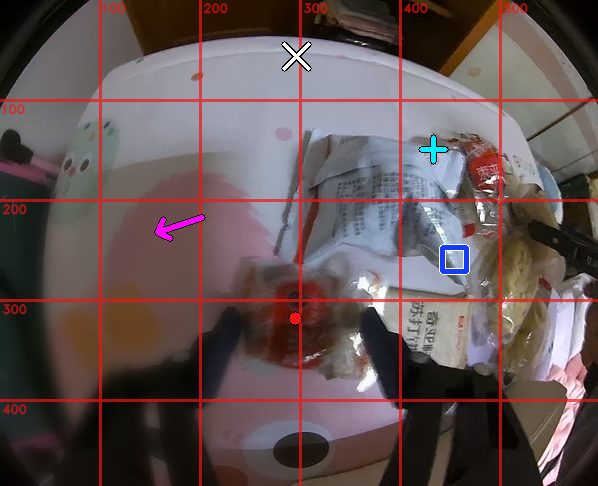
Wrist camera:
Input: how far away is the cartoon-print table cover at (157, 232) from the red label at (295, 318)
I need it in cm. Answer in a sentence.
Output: The estimated distance from the cartoon-print table cover at (157, 232) to the red label at (295, 318) is 10.6cm.
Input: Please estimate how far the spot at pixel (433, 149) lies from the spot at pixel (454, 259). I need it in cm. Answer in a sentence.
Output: The segment joining the spot at pixel (433, 149) and the spot at pixel (454, 259) has a length of 6.1cm.
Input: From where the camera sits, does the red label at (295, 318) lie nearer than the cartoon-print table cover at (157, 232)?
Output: Yes.
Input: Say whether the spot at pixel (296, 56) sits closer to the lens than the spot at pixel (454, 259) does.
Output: No.
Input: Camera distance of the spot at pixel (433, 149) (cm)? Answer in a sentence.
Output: The scene depth at the spot at pixel (433, 149) is 10.2cm.
